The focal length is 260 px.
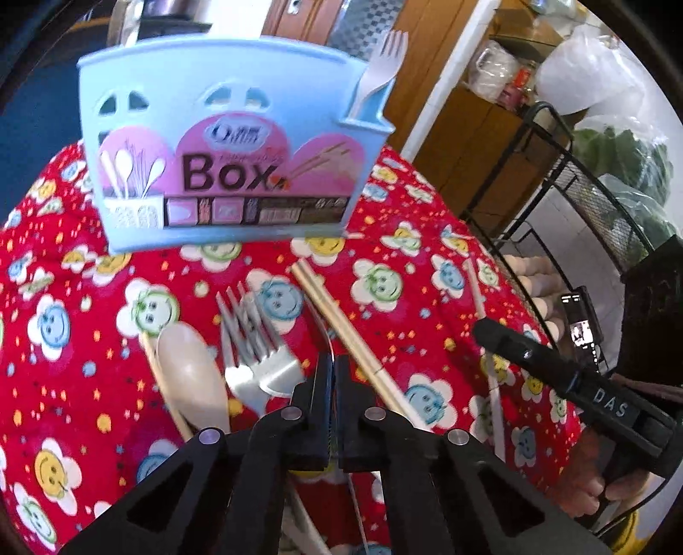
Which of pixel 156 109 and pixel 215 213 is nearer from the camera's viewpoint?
pixel 156 109

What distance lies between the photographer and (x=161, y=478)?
4.6cm

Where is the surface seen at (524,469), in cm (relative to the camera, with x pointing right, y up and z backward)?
(14.0, -13.2, -12.4)

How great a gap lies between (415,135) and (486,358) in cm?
138.3

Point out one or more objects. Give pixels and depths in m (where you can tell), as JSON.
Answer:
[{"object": "light blue utensil box", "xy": [229, 141], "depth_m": 0.108}, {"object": "white plastic fork", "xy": [380, 64]}, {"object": "metal fork", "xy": [327, 337], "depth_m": 0.151}, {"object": "pale spoon", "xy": [188, 376], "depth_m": 0.105}]

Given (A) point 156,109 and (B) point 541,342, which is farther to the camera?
(B) point 541,342

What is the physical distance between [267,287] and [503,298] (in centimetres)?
22.9

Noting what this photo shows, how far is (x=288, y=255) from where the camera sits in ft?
0.566

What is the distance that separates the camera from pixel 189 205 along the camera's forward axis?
130 millimetres

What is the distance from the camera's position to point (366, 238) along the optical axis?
8.01 inches

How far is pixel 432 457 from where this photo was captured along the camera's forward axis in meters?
0.063

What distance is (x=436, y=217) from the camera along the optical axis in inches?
11.84

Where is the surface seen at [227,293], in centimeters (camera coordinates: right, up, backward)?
(-6.1, -0.1, -13.9)

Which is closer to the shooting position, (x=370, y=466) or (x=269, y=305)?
(x=370, y=466)

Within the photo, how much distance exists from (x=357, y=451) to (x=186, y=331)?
9.8 cm

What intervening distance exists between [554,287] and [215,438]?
571 mm

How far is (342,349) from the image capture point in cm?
15.0

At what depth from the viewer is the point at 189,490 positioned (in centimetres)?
4.4
